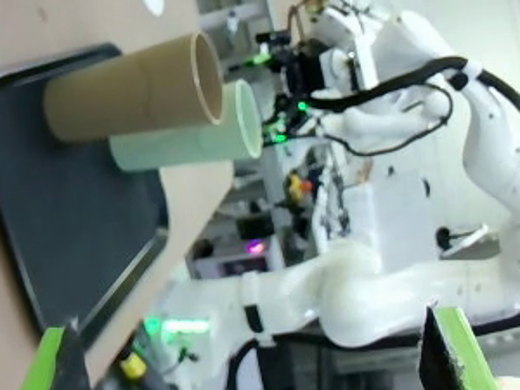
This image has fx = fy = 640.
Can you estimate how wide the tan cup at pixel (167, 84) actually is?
~70 mm.

